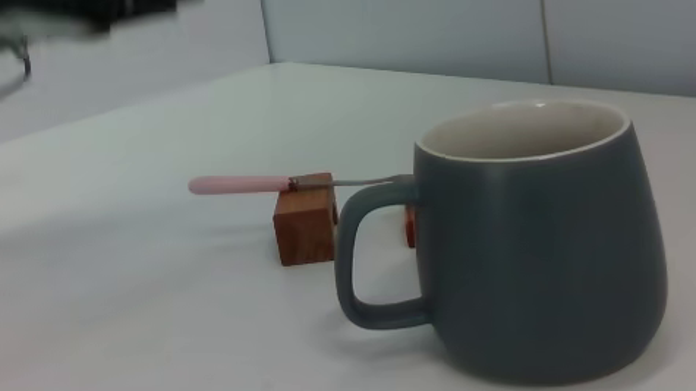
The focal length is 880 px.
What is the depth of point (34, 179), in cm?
73.2
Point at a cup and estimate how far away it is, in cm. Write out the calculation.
Position in the image: (544, 236)
Edge pixels: (335, 259), (661, 234)
Size in pixels = √((661 − 335)² + (259 − 234)²) = 327 px
Real size ≈ 12.0 cm
Distance = focal length × real size / size in pixels = 880 × 12.0 / 327 = 32.3 cm
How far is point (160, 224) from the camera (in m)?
0.571
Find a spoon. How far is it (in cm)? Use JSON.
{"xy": [280, 183], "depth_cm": 49.9}
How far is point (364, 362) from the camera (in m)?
0.365
